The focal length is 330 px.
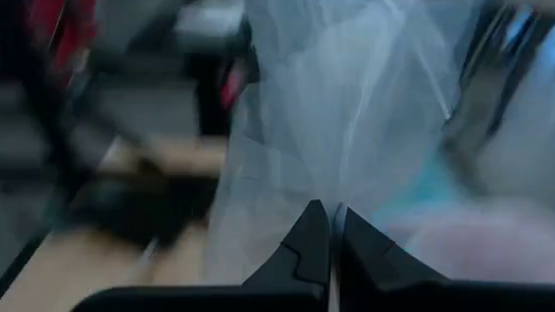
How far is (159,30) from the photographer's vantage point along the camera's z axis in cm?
108.9

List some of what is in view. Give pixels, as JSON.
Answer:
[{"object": "clear plastic film", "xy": [352, 104]}]

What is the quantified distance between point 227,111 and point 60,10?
165.5cm

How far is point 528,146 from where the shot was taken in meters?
2.514

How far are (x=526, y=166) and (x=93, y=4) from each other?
330.5 centimetres

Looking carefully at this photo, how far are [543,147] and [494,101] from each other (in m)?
0.535

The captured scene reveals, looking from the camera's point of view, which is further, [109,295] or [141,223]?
[141,223]

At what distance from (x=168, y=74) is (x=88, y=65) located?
0.213m

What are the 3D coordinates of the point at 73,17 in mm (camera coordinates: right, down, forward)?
(-1280, -870, 2106)

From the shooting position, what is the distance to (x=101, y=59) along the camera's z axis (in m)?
0.957

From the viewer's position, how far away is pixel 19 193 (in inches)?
25.18

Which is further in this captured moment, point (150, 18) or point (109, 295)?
point (150, 18)

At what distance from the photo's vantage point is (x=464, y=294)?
33 mm

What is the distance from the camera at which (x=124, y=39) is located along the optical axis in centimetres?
105.3

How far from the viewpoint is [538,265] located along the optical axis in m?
0.245

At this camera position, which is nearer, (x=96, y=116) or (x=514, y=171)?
(x=96, y=116)

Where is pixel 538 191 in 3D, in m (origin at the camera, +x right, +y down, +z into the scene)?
(1.732, 0.237, 2.084)

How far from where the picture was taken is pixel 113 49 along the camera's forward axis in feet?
3.268
